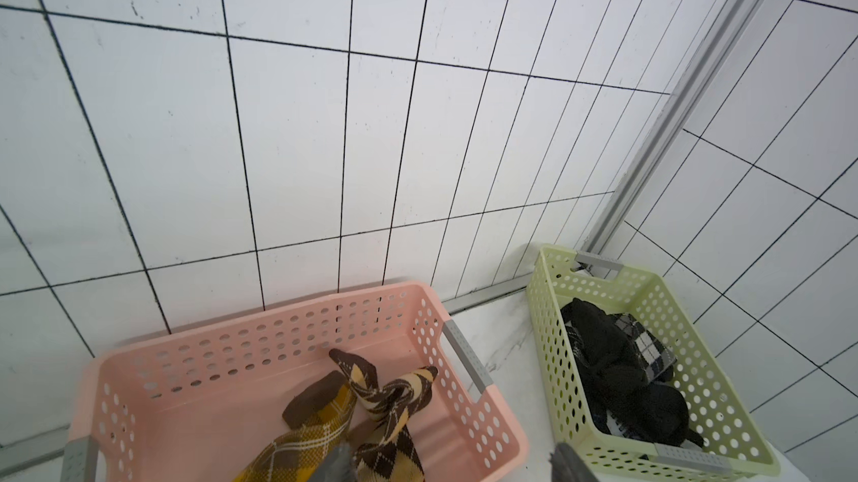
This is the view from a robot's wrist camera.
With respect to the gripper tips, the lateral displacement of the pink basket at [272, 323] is 16.1 cm to the left.
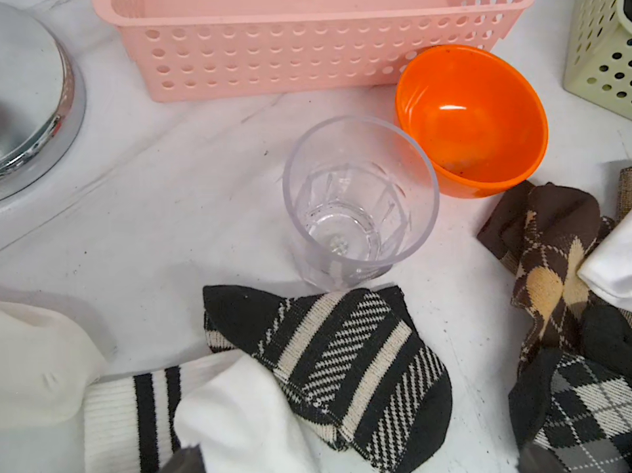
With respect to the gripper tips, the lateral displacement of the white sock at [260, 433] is 4.3 cm to the left.
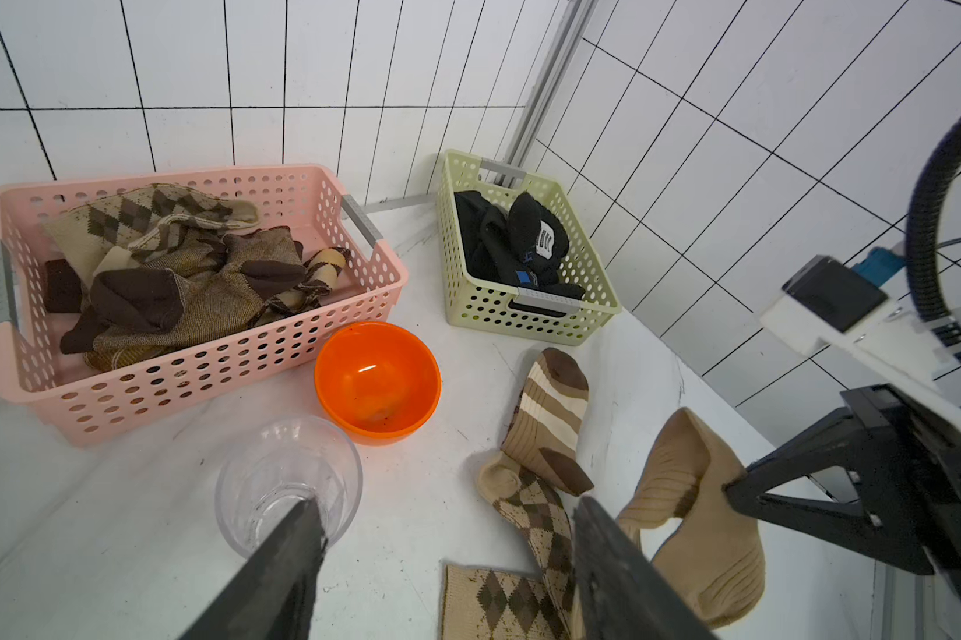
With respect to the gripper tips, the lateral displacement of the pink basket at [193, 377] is 18.6 cm to the left.
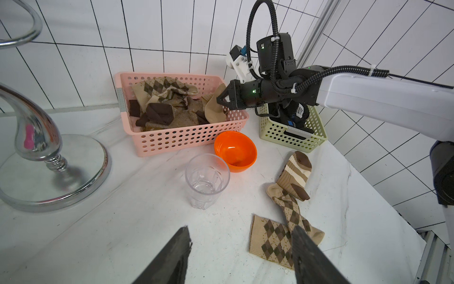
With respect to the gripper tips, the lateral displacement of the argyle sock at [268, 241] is 7.1 cm to the right.
